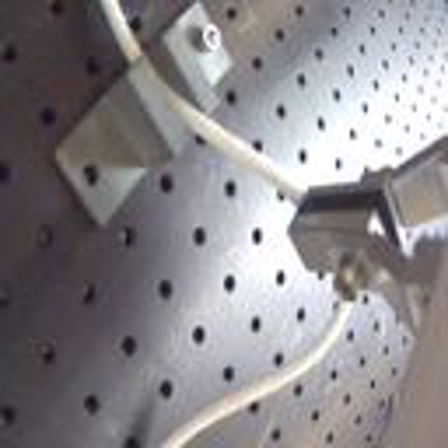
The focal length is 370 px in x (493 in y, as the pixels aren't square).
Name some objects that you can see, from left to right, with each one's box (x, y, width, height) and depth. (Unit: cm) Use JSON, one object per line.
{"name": "metal bracket", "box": [56, 60, 136, 164], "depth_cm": 13.5}
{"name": "white cable", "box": [102, 0, 202, 203], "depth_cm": 13.8}
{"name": "metal bracket", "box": [150, 4, 81, 108], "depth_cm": 13.3}

